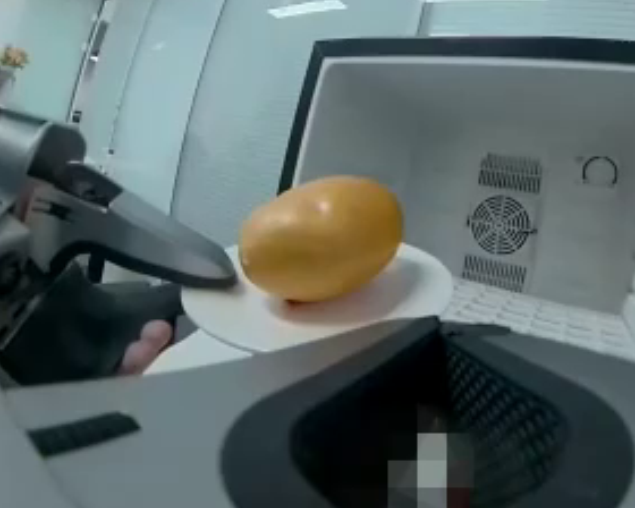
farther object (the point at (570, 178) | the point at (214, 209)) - the point at (214, 209)
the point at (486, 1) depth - 24 inches
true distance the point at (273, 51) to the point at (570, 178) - 45 inches
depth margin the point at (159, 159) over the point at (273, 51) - 23 inches
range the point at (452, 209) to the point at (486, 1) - 25 inches
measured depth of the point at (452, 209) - 18 inches
